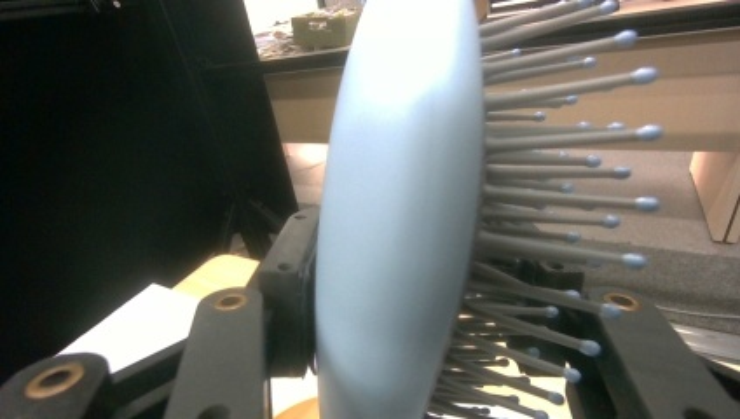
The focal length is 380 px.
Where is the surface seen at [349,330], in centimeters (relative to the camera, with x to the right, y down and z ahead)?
(-0.3, 2.0, 6.4)

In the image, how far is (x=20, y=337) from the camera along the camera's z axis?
3.204ft

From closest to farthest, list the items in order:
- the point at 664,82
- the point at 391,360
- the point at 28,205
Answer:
the point at 391,360 → the point at 28,205 → the point at 664,82

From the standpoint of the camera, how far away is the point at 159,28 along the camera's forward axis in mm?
1124

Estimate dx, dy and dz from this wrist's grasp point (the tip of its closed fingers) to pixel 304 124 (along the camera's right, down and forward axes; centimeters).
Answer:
(-32.0, -41.2, 171.1)

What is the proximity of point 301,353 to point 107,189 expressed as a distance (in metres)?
1.290

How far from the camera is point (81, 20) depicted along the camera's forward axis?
39.69 inches

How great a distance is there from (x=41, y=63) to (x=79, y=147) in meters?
0.218

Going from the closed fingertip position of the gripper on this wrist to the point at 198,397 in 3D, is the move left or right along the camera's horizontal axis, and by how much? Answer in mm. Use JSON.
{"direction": "left", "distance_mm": 33}

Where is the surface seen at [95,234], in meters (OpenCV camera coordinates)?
(-0.801, 0.075, 1.100)

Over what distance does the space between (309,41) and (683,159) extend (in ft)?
5.681

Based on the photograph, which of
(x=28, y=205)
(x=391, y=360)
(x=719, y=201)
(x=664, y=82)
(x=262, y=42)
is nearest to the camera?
(x=391, y=360)

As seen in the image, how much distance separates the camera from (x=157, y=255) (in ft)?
4.153

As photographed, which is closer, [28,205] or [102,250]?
[28,205]

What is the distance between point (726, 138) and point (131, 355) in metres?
1.486

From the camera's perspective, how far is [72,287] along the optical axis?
106.4 centimetres

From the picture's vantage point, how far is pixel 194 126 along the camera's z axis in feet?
4.238

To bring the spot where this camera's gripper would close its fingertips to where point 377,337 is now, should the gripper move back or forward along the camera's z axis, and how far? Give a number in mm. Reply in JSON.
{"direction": "back", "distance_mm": 51}

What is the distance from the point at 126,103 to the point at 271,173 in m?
0.498

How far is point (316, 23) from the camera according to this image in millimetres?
1438

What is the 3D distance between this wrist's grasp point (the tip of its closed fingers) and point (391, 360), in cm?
5.4

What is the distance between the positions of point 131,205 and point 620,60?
153.5 centimetres

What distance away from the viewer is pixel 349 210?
0.063m

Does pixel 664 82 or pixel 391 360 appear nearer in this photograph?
pixel 391 360

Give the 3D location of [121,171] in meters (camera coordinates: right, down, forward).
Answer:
(-0.750, -0.113, 1.140)

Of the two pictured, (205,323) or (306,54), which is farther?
(306,54)

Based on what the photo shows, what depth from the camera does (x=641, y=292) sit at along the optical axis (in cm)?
115.7
